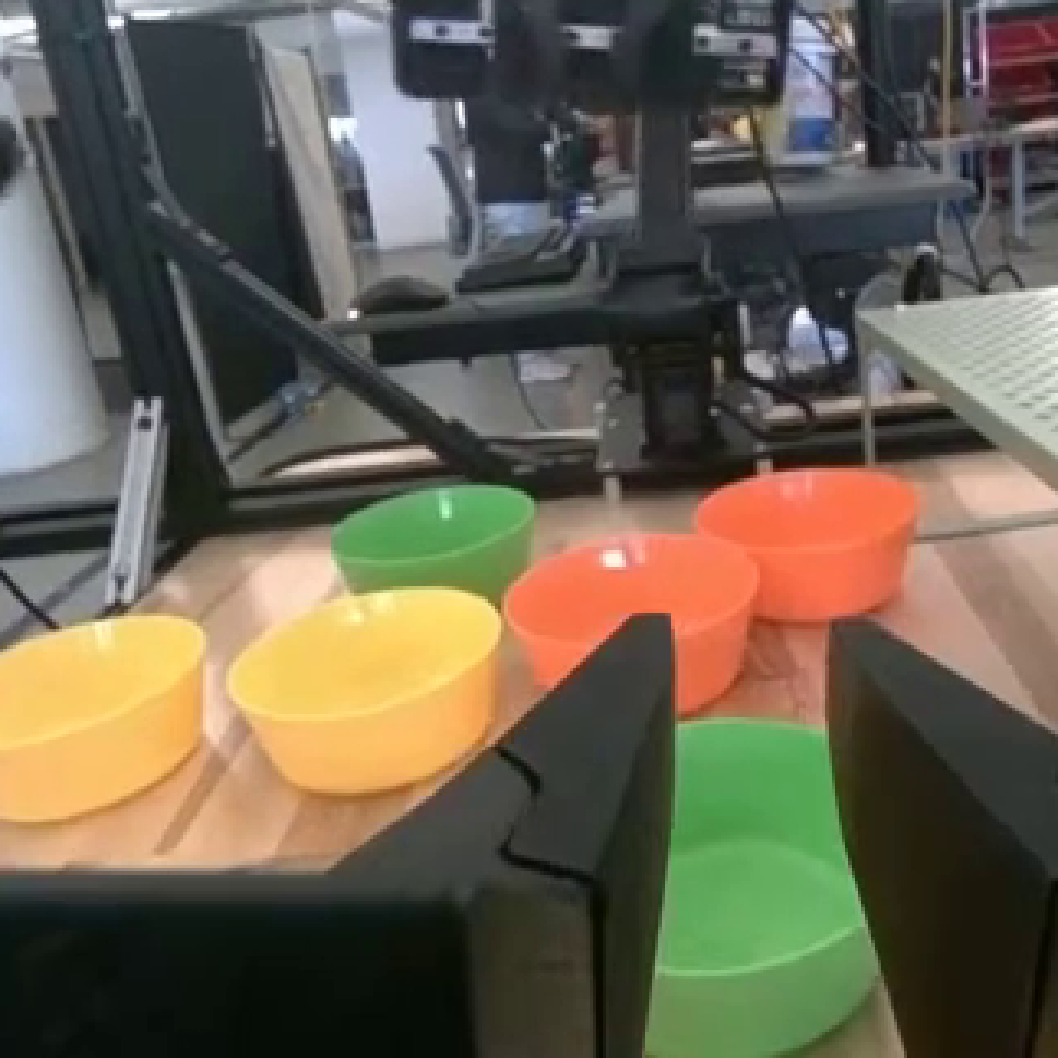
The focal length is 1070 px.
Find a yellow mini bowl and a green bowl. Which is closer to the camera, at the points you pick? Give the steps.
Yellow mini bowl: pixel (342, 682), depth ≈ 51.8 cm
Green bowl: pixel (407, 529), depth ≈ 65.2 cm
Comparison: 51.8 < 65.2
Closer: yellow mini bowl
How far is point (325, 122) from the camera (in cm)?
368.1
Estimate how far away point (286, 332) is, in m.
0.746
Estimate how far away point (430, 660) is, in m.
0.507
